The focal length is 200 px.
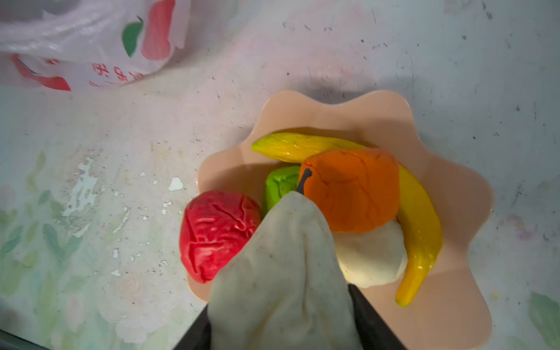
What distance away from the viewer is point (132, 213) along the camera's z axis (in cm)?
27.6

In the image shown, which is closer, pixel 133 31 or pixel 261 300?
pixel 261 300

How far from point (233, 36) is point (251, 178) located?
0.630ft

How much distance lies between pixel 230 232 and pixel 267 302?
3.05 inches

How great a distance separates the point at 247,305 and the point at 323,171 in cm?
8.0

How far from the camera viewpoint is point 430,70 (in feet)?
0.734

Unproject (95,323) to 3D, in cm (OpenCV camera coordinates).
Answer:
(-26.4, 18.5, 27.4)

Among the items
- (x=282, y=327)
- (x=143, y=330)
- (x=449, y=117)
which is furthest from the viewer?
(x=143, y=330)

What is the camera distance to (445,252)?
169mm

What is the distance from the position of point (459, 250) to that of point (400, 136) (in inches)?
3.94

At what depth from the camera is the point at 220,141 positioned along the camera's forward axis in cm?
26.1

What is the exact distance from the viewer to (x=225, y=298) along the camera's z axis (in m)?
0.070

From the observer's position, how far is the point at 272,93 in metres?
0.253

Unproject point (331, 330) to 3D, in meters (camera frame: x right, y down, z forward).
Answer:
(0.016, 0.048, 0.068)

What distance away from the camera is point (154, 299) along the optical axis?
0.859ft

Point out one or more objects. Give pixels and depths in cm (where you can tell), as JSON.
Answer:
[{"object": "red fruit", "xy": [215, 233], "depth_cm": 13.9}, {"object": "cream pear", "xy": [281, 257]}, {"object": "peach bowl", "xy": [454, 212], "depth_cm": 16.2}]

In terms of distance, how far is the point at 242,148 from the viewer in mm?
200

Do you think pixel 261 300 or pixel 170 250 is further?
pixel 170 250
